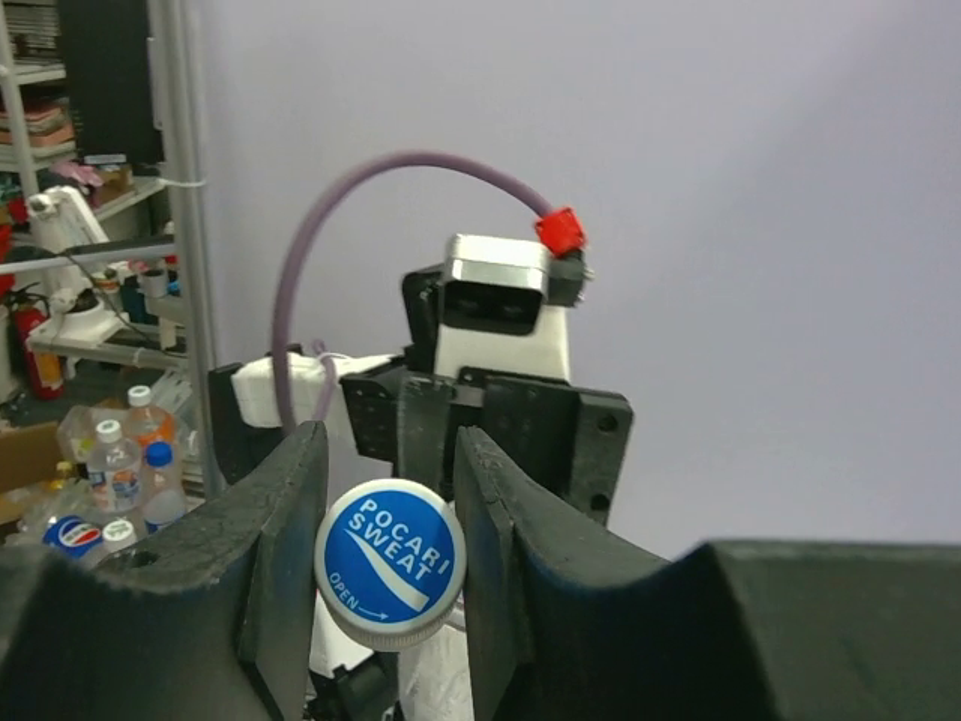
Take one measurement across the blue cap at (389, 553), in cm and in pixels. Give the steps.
Actual size ≈ 3.1 cm
Edges: (389, 479), (389, 649)
Size in pixels = 649 − 479 = 170 px
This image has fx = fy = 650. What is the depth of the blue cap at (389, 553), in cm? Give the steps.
Depth = focal length × actual size / size in pixels = 650 × 3.1 / 170 = 11.9 cm
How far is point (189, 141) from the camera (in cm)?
70.3
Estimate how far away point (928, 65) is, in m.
0.585
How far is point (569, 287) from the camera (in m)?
0.267
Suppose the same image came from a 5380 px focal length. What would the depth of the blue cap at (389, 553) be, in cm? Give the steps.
Depth = focal length × actual size / size in pixels = 5380 × 3.1 / 170 = 98.1 cm
